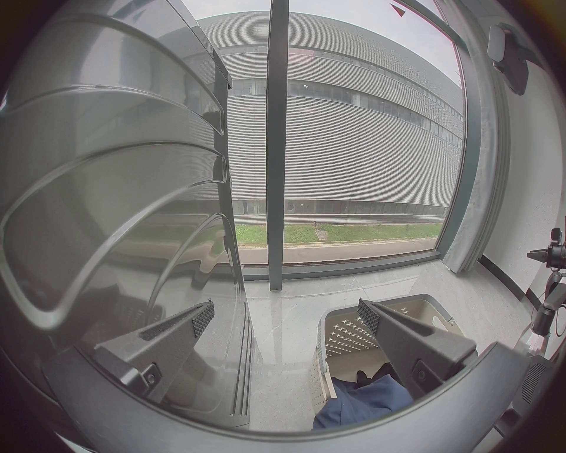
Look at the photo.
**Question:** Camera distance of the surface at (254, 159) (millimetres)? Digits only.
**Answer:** 623

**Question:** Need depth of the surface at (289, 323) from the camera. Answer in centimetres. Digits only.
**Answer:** 62.7

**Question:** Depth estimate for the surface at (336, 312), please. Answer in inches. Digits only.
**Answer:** 12.6

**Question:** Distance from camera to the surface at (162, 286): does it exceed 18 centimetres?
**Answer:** No.

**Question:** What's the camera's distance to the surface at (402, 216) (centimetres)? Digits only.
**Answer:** 86.5

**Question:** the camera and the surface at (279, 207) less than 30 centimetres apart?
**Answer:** No.

